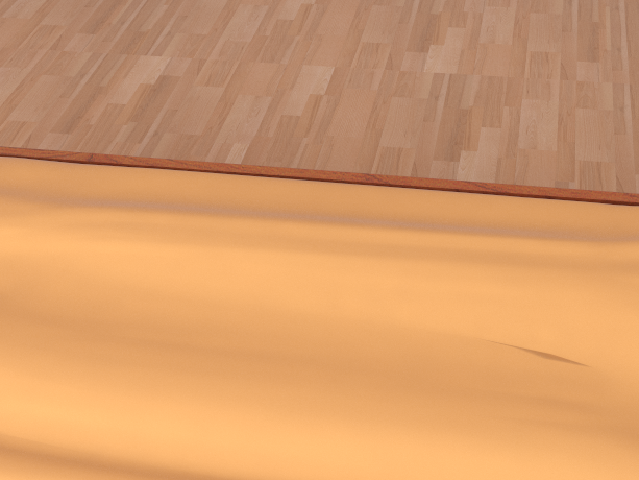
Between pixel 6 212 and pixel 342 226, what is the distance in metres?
0.41

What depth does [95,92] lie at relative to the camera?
77.4 inches

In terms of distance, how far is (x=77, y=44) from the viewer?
2.12 m

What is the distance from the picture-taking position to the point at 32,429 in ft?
3.00

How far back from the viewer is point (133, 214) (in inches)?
44.7

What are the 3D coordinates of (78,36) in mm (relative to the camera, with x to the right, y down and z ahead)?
(-548, -467, 2149)

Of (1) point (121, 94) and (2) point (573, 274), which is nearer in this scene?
(2) point (573, 274)

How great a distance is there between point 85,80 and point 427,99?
0.73 meters

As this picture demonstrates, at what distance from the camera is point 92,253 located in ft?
3.61

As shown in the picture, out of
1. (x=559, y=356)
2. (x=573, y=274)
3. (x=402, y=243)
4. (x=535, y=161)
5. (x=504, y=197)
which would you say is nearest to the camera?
(x=559, y=356)

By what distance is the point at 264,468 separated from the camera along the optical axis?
0.86 m

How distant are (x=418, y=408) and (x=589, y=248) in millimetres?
299

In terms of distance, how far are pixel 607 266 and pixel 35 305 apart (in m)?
0.63

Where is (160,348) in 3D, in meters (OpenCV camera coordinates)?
(-0.16, 0.11, 0.97)

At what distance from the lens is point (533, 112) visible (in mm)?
1789

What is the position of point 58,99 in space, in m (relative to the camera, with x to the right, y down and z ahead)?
(-0.54, -0.29, 1.96)

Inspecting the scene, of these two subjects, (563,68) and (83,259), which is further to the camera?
(563,68)

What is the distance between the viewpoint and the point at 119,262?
1.09 meters

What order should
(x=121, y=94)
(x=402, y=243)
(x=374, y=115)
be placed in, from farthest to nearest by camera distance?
1. (x=121, y=94)
2. (x=374, y=115)
3. (x=402, y=243)

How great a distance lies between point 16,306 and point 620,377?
2.13ft

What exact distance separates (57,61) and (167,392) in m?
1.34

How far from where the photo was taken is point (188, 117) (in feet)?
6.13

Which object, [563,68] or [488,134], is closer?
[488,134]
